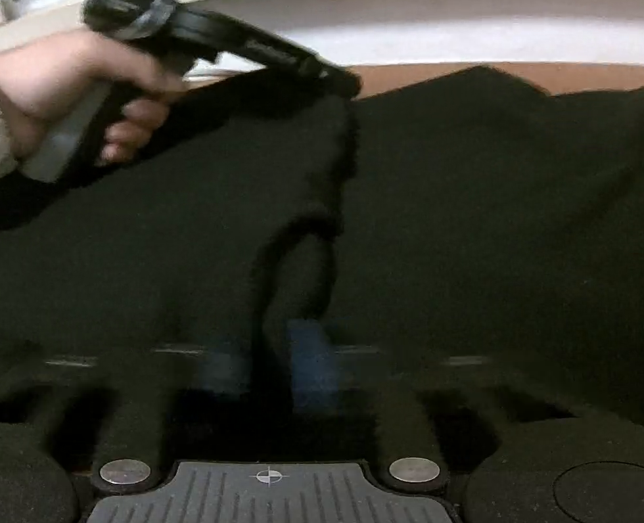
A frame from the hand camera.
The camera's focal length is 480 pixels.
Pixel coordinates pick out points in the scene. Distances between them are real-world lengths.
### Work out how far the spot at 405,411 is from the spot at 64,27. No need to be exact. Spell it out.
forty-eight centimetres

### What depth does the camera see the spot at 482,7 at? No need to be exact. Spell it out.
thirty-six centimetres

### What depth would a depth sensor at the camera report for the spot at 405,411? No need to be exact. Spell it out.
eight centimetres

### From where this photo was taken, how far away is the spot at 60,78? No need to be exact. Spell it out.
twenty-four centimetres

